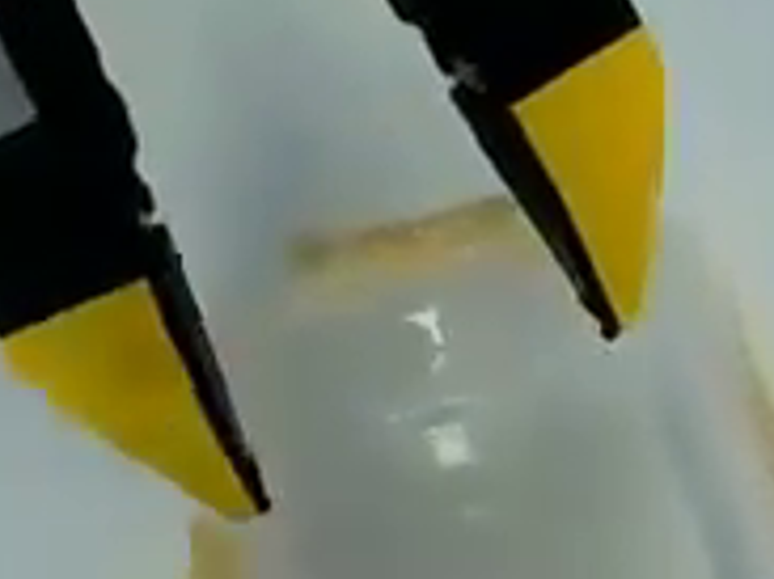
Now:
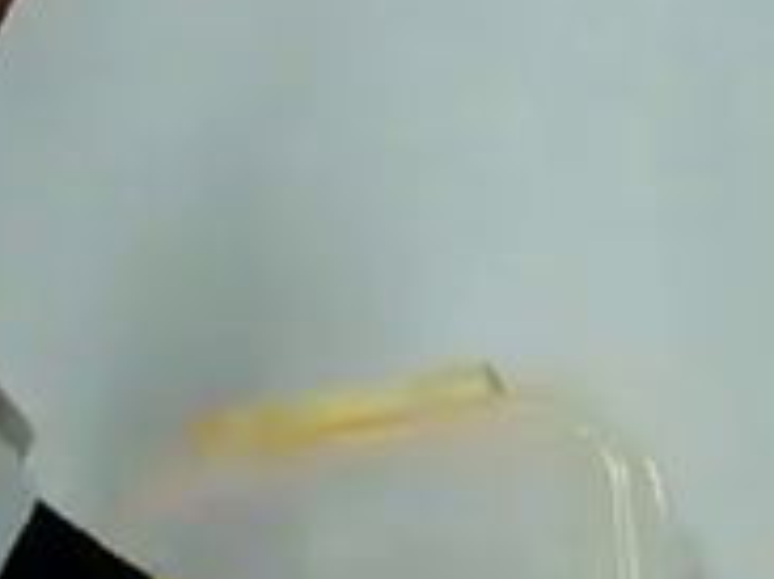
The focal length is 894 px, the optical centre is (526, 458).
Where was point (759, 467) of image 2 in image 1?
[690, 312]
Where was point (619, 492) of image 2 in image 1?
[581, 342]
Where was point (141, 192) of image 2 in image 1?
hidden
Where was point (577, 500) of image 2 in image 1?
[547, 352]
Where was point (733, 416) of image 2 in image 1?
[661, 278]
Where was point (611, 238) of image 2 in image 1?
hidden
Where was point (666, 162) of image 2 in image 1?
hidden
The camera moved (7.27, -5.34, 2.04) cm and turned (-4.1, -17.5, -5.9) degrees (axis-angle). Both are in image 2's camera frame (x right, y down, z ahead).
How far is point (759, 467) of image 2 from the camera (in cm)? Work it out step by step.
Same point in image 1: (690, 312)
Lens distortion: small
With the camera's turn undone = (690, 312) rotated by (4.1, 17.5, 5.9) degrees = (1025, 259)
Shift in x = 1025 - 759 = 266 px
Pixels from centre = 1025 - 526 = 499 px
Depth = (focal length * move right - pixels from centre * move ahead) / shift = (894 * 7.27 - 499 * 2.04) / 266 = (6499.38 - 1017.96) / 266 = 5481.42 / 266 = 20.6 cm
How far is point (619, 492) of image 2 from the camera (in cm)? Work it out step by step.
Same point in image 1: (581, 342)
Lens distortion: small
With the camera's turn undone = (581, 342) rotated by (4.1, 17.5, 5.9) degrees = (888, 287)
Shift in x = 888 - 619 = 269 px
Pixels from centre = 888 - 526 = 362 px
Depth = (focal length * move right - pixels from centre * move ahead) / shift = (894 * 7.27 - 362 * 2.04) / 269 = (6499.38 - 738.48) / 269 = 5760.9 / 269 = 21.4 cm
